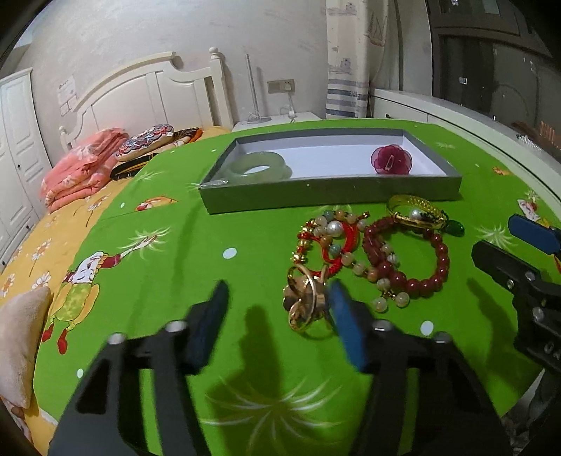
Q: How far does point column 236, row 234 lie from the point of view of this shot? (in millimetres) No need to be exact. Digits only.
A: 197
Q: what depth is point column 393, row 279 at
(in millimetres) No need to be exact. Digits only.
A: 126
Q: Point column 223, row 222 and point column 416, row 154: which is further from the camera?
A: point column 416, row 154
